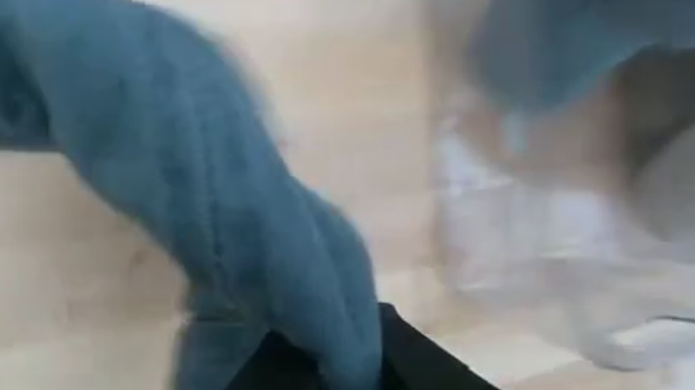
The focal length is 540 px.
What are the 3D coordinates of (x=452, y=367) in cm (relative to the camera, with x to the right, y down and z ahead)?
(1.4, 2.4, 7.6)

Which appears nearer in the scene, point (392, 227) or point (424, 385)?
point (424, 385)

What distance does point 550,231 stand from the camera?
387mm

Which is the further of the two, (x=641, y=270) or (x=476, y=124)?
(x=641, y=270)

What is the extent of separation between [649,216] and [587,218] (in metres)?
0.06

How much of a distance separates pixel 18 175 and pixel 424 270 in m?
0.23

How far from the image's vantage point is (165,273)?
25.5 centimetres

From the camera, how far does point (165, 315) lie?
256 mm

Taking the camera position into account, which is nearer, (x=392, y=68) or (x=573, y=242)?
(x=392, y=68)

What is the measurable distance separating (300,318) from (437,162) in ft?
0.88

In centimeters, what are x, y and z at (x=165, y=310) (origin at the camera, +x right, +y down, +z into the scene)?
(-9.1, 5.8, 25.5)

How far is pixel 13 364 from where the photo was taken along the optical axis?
0.22 m

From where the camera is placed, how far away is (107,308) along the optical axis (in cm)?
24.2

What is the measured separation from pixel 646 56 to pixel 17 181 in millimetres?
405

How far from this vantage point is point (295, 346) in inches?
3.22

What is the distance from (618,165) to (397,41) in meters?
0.21

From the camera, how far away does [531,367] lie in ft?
1.25

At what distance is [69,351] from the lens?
23.3cm

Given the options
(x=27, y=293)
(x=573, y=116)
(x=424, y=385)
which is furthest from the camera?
(x=573, y=116)

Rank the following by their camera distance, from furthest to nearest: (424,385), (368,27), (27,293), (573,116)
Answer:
(573,116)
(368,27)
(27,293)
(424,385)

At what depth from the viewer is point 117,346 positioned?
9.61 inches

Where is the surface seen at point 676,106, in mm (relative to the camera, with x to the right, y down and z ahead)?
(221, -59, 394)

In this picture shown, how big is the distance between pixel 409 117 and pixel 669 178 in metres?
0.21
